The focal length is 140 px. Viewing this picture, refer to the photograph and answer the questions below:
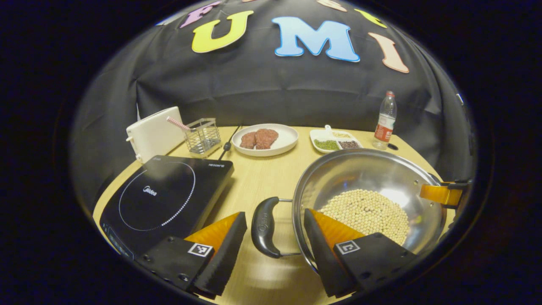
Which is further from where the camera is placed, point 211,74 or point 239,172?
point 211,74

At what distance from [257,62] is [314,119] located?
0.378m

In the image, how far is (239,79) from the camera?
19.23 inches

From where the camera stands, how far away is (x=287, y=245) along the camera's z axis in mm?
162

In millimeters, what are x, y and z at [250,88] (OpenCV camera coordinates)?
(-85, -320, 511)

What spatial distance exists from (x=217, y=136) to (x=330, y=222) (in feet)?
1.418

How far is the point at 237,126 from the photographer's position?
62.5 centimetres

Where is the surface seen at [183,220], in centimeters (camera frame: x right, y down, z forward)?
(-12.3, 10.5, 13.9)

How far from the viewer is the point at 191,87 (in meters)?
0.517

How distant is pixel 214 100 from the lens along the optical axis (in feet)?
1.815

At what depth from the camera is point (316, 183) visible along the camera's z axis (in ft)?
0.645

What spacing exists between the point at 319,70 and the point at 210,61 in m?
0.491

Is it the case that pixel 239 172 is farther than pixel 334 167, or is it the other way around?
pixel 239 172

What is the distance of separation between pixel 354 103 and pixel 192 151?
26.47 inches

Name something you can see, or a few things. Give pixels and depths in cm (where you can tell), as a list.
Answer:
- table (262,178): 30.8 cm
- induction cooktop (163,199): 16.7 cm
- divided dish (334,142): 40.9 cm
- bottle (385,120)

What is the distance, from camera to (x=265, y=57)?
1.376ft

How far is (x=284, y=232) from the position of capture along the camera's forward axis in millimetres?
187
